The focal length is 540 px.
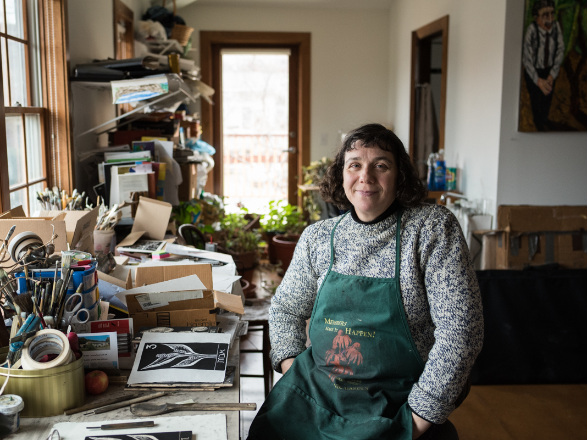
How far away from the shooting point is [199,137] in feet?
16.9

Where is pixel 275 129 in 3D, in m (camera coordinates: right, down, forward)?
(-0.20, -0.99, 5.89)

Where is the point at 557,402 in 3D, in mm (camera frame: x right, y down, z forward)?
(1296, 898, 2660)

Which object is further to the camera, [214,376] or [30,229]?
[30,229]

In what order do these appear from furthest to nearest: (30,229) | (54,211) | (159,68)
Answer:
(159,68) > (54,211) > (30,229)

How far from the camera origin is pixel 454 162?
3.97 meters

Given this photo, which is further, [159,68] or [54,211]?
[159,68]

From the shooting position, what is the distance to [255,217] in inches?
216

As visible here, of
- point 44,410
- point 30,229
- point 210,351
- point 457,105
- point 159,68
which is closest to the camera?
point 44,410

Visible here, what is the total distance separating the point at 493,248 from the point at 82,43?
8.82 ft

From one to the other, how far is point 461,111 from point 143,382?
127 inches

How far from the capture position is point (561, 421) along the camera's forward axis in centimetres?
250

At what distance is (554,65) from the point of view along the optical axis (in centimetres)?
313

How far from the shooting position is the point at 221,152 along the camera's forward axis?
5775 millimetres

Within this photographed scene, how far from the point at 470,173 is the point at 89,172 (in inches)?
95.7

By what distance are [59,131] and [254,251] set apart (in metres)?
1.85

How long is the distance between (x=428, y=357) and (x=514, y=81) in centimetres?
238

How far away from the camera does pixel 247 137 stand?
5.87 m

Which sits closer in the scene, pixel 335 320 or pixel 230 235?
pixel 335 320

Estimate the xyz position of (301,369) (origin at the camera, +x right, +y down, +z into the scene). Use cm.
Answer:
(2, 42, 151)

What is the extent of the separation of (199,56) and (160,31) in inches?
46.6

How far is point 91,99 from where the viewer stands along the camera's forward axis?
3.23 metres

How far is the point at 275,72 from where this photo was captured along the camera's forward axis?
575 cm
